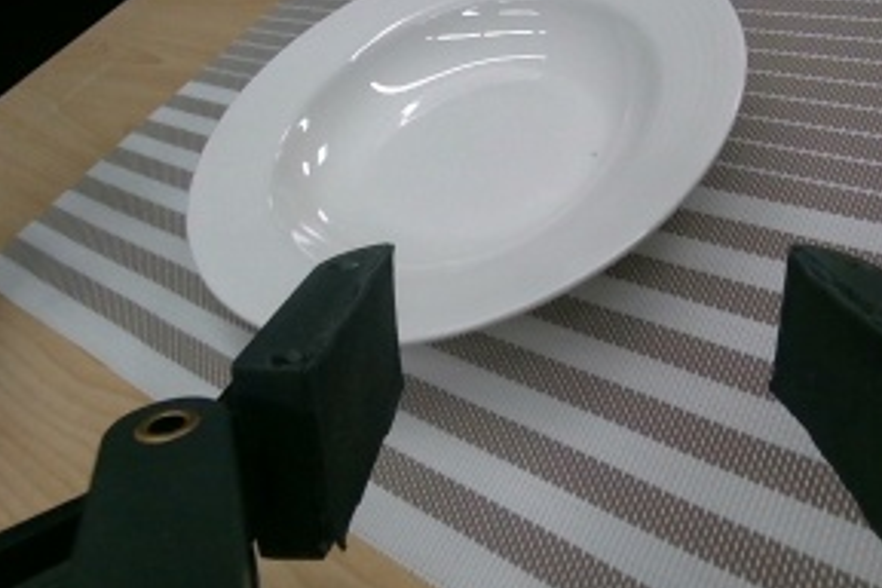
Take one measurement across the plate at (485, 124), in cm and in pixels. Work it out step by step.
True size ≈ 19.8 cm
Edge pixels: (203, 273), (729, 10)
Apparent size = √((729 − 203)² + (273 − 10)²) = 588 px
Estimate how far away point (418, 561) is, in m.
0.179
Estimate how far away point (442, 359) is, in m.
0.218
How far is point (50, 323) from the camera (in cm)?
28.8
